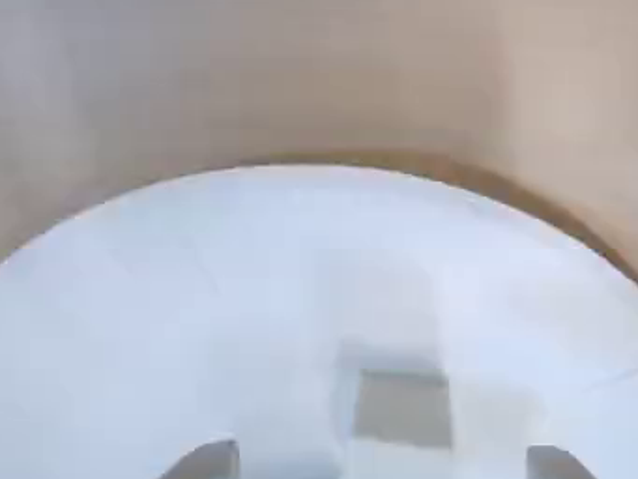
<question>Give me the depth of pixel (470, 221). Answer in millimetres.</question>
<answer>The camera is 156 millimetres from pixel (470, 221).</answer>
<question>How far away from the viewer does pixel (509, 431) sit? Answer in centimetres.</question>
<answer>About 17.7 centimetres.</answer>
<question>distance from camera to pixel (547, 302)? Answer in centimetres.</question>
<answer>That's 16.3 centimetres.</answer>
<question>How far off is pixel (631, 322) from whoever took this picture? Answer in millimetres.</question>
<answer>About 163 millimetres.</answer>
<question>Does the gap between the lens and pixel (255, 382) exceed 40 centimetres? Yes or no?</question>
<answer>no</answer>
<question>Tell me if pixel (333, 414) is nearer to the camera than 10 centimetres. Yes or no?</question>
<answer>no</answer>
